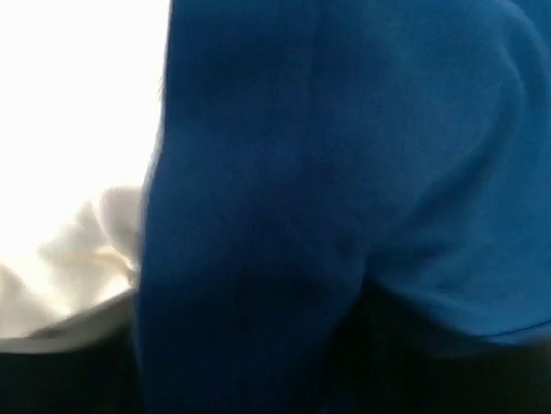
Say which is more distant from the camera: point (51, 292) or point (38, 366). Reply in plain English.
Between point (51, 292) and point (38, 366), the greater distance from the camera belongs to point (51, 292).
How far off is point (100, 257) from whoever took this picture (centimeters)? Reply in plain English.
The distance between the lens and point (100, 257) is 15.2 centimeters.
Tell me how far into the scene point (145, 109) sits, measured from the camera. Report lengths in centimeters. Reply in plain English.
Point (145, 109) has a depth from the camera of 13.7 centimeters.
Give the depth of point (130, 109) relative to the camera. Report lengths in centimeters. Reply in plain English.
Point (130, 109) is at a depth of 13.6 centimeters.
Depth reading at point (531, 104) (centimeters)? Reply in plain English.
Point (531, 104) lies at roughly 14.0 centimeters from the camera.
